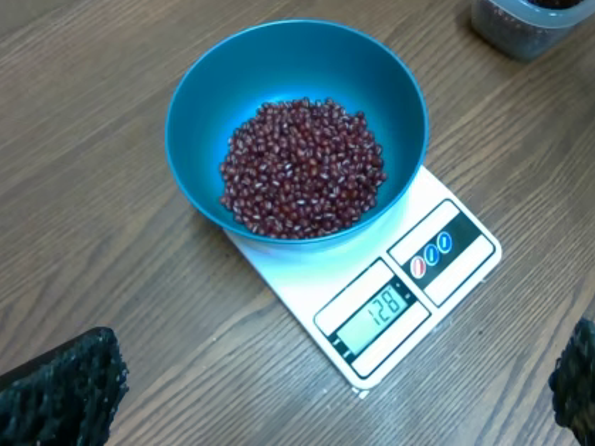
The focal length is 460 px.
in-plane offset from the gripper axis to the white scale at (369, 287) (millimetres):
15 right / 136 down
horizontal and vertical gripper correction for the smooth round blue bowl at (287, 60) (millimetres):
47 left / 7 up
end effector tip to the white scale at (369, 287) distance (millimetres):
240
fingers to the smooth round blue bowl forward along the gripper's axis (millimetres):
292
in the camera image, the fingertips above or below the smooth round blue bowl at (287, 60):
below
